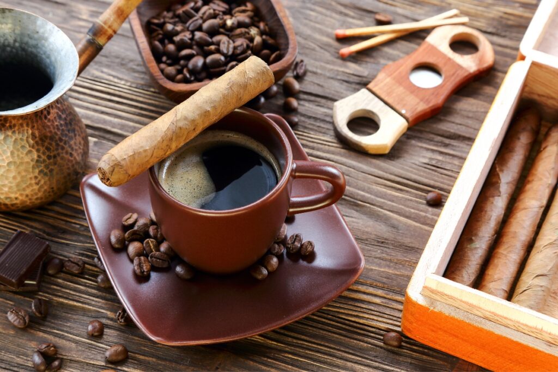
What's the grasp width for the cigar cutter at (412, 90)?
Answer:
4.1 centimeters
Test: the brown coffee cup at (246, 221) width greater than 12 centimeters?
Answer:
No
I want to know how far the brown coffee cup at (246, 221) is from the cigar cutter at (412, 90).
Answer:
20.1 centimeters
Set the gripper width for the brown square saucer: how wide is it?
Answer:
12.8 centimeters
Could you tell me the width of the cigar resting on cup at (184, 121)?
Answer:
1.6 centimeters
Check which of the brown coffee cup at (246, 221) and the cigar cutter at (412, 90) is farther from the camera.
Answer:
The cigar cutter
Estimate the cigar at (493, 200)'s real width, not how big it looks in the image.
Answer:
1.6 centimeters
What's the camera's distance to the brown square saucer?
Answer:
47.3 centimeters
